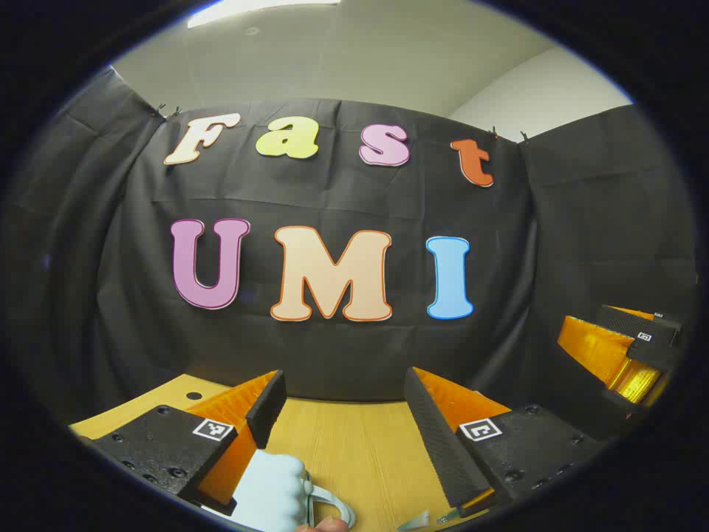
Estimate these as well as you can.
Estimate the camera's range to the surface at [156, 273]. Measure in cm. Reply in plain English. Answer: Maybe 56.3 cm.
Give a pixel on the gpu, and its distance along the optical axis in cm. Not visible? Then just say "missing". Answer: missing
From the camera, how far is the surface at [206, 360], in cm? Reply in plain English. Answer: Estimated at 57.4 cm.
